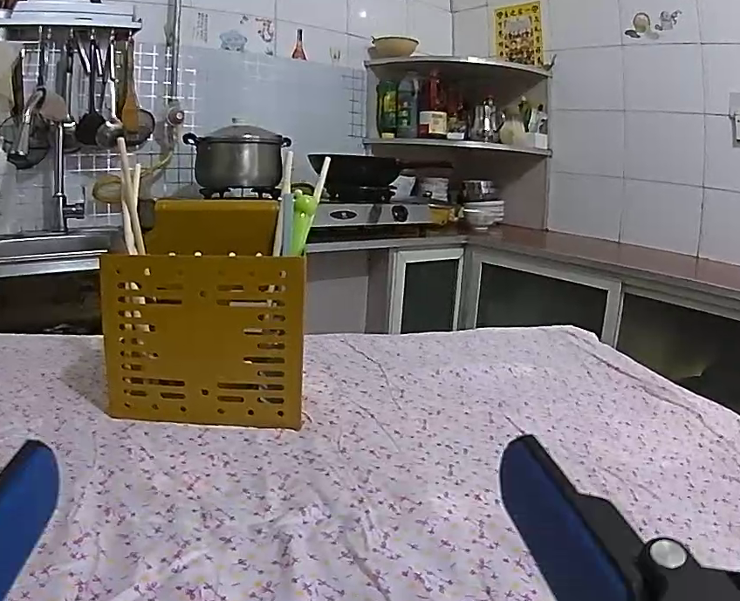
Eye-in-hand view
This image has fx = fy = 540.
depth of pixel (681, 383)
Roughly is fine. Reply in plain English.
The depth is 4 feet.

Judging from the image, how far is pixel (681, 383) from pixel (339, 276)? Roughly is fine. Reply in plain English.
Approximately 3 feet.

Find the depth of pixel (660, 76). Roughly is fine. Reply in plain English.
Roughly 5 feet from the viewpoint.

From this vantage point, how far off is pixel (339, 276)? Roughly is fine. Reply in plain English.
5 feet from the camera.

quick q: pixel (215, 422) farther from cam than pixel (379, 392)?
No

Note to self: check how much farther pixel (414, 27) is from the camera than pixel (605, 141). Roughly is fine. Reply in plain English.
Just about 1 foot.

